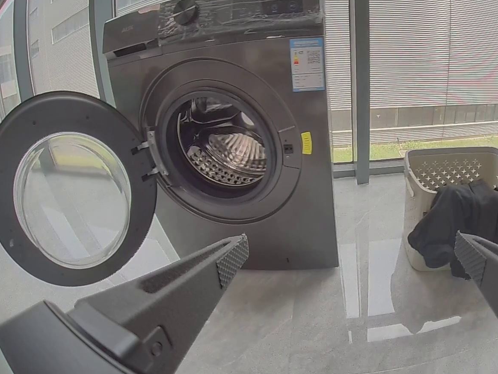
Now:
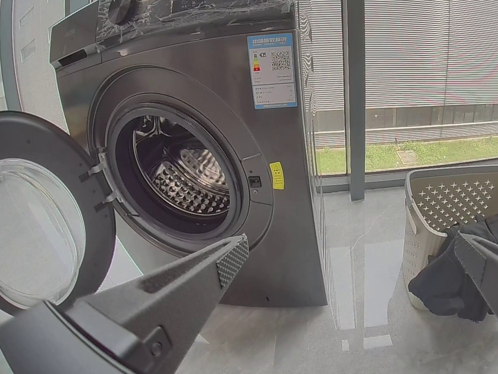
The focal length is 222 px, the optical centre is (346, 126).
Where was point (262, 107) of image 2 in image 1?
[298, 90]
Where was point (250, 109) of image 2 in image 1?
[289, 92]
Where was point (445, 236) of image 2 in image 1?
[435, 193]
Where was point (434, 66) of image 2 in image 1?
[436, 66]
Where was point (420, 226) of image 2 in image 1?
[416, 189]
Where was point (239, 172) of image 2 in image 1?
[275, 142]
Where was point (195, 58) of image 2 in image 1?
[248, 53]
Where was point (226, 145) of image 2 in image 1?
[267, 119]
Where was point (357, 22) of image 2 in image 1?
[363, 27]
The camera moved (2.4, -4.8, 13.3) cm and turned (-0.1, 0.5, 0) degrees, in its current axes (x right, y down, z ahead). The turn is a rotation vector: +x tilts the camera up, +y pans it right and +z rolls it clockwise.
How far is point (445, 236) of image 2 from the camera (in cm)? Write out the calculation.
Match in image 1: (435, 193)
Lens distortion: too large to triangulate
Estimated depth ~ 38.6 cm
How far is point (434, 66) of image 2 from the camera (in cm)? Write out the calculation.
Match in image 1: (436, 66)
Lens distortion: too large to triangulate
Estimated depth ~ 100.6 cm
